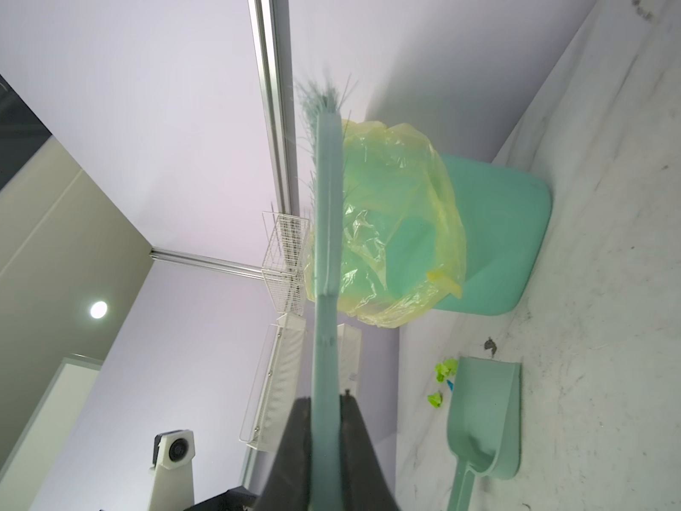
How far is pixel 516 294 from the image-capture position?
371 millimetres

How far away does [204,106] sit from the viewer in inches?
20.05

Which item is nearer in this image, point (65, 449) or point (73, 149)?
point (73, 149)

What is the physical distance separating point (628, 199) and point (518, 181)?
0.327ft

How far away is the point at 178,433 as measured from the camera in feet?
1.078

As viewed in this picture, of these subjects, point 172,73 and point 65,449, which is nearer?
point 172,73

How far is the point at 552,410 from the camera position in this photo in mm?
301

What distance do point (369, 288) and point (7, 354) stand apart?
7.057 ft

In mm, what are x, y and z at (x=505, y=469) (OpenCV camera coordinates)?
(178, 218, 332)

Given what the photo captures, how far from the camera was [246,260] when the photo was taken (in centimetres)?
98.9

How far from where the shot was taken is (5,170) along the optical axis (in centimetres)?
142.0

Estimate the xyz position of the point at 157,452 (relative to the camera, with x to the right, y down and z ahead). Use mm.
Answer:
(-208, 209, 317)

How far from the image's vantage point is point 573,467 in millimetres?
269

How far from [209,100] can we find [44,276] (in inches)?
73.13

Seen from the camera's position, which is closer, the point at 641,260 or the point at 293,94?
the point at 641,260

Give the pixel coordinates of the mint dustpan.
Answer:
(487, 420)

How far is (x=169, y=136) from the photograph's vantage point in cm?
58.0

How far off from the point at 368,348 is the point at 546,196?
723 mm
